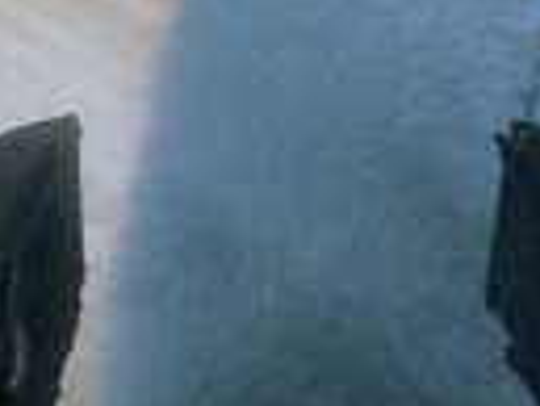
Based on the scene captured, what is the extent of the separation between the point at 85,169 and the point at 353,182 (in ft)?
0.218

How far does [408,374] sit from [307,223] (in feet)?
0.113

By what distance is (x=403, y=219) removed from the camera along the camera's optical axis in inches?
6.01

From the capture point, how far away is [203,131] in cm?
17.0

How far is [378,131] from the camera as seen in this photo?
16.5 centimetres

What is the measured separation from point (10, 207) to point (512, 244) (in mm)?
53

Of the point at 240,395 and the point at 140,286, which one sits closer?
the point at 240,395

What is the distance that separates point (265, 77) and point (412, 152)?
0.103ft

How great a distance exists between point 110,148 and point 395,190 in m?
0.071

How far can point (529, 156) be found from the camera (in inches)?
3.74

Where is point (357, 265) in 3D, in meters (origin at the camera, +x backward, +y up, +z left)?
(-0.147, -0.010, -0.014)

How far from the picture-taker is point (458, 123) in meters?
0.167

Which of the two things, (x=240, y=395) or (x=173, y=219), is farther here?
(x=173, y=219)

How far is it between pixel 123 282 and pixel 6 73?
7.4 centimetres

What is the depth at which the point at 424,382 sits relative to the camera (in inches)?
5.09

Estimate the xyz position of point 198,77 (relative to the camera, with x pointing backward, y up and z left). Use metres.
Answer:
(-0.176, 0.025, 0.014)

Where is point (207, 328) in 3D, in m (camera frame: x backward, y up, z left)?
(-0.145, -0.020, 0.010)

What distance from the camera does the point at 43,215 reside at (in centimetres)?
8.5

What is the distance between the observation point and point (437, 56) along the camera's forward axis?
17.4cm

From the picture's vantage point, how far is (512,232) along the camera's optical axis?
99 millimetres
